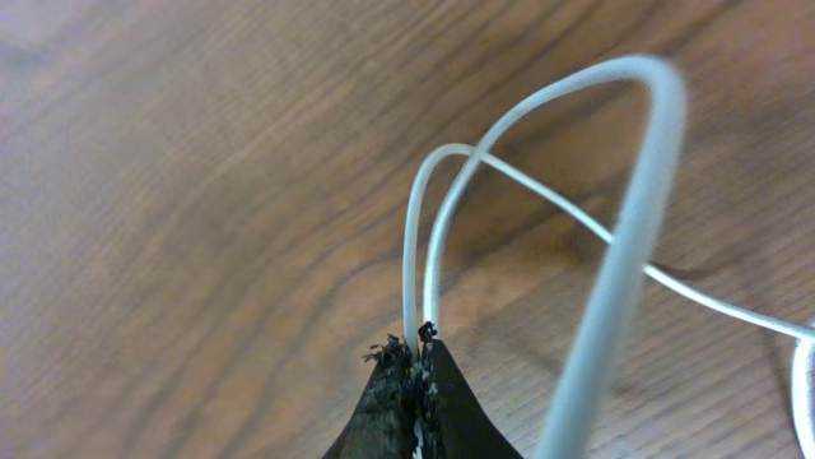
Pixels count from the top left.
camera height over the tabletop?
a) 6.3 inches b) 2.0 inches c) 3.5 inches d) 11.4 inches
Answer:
a) 6.3 inches
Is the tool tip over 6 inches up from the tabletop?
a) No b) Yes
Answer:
a) No
